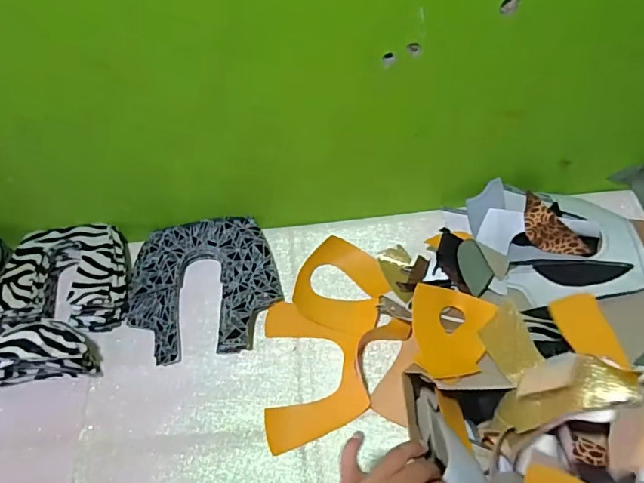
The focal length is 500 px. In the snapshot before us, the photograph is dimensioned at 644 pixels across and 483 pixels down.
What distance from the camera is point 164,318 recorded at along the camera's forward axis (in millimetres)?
639

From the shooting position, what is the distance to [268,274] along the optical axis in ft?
2.129

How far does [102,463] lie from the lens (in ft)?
1.858

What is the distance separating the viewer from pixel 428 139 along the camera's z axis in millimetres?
602

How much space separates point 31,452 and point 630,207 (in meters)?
0.813

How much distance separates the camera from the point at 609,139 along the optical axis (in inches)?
23.91

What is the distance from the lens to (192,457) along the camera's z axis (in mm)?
555

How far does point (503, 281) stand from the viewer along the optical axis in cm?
61.8

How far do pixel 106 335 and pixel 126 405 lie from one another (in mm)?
97

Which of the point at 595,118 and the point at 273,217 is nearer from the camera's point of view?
the point at 595,118

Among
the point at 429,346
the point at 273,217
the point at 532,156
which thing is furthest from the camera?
the point at 273,217

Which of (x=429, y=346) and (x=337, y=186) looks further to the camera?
(x=337, y=186)

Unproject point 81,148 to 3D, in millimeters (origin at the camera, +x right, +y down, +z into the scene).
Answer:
(-293, -114, 599)

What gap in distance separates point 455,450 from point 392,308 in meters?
0.185

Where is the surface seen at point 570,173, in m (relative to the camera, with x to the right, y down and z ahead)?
(0.327, -0.090, 0.662)

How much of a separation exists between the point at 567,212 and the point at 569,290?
116mm

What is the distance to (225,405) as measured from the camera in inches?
22.95

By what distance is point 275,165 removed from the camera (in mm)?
625

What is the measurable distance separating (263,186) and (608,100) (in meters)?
0.413

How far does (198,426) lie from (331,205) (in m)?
0.333

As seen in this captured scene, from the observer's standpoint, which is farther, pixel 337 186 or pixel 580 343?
pixel 337 186

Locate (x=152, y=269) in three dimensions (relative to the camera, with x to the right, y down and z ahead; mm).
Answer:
(-229, 37, 664)

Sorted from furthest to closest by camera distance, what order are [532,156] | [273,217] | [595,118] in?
[273,217]
[532,156]
[595,118]
